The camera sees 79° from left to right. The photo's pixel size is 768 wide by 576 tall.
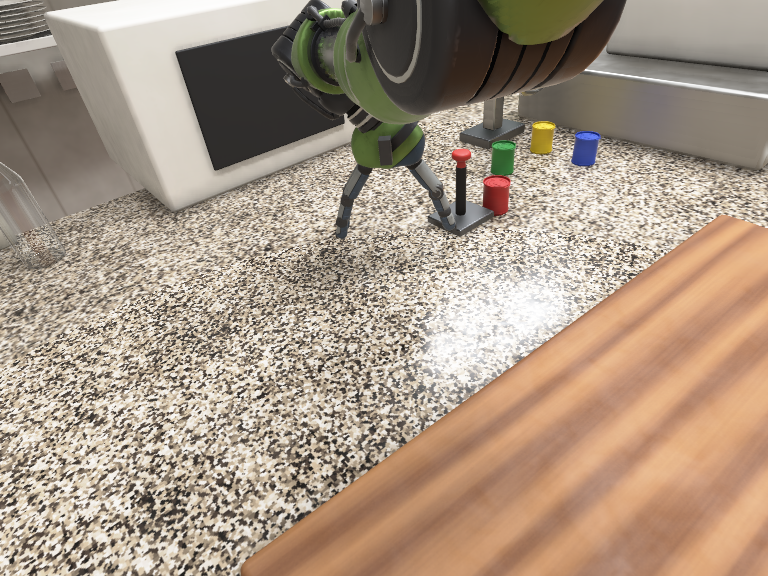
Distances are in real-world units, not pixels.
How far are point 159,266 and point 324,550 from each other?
1.721ft

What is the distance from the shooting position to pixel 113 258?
743 millimetres

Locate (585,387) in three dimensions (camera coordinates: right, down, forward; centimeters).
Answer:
(18.7, 9.2, 43.5)

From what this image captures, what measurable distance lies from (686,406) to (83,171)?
7.662ft

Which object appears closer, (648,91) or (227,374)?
(227,374)

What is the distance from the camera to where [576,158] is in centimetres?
84.8

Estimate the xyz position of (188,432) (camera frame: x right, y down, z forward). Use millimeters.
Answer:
(-194, 144, 466)

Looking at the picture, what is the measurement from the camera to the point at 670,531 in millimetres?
332

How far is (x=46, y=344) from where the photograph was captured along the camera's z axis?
0.592m

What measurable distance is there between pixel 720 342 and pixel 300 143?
30.73 inches

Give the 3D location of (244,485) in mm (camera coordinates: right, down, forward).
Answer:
(-124, 175, 416)

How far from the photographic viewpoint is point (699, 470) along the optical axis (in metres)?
0.364

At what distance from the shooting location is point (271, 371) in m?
0.521

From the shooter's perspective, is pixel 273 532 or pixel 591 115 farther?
pixel 591 115

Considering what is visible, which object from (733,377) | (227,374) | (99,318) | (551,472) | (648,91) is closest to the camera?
(551,472)

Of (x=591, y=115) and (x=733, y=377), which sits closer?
(x=733, y=377)

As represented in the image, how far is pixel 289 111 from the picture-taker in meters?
0.900

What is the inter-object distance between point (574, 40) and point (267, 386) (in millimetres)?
422

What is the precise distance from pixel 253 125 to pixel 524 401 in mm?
699

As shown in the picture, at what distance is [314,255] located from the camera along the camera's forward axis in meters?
0.698

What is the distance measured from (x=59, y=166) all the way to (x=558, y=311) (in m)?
2.177

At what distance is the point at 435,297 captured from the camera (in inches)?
23.47

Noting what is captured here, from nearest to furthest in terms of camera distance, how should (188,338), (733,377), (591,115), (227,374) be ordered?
(733,377), (227,374), (188,338), (591,115)
